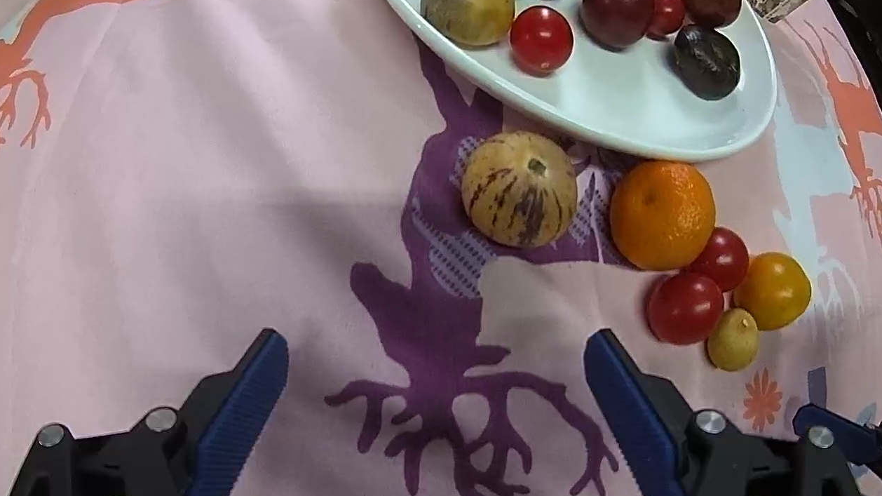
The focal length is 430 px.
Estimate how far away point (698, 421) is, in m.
0.069
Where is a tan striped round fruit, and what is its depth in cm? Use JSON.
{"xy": [518, 180], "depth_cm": 13.7}
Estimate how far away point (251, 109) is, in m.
0.164
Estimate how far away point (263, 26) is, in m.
0.178
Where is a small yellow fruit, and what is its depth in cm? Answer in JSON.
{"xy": [733, 345], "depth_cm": 14.6}
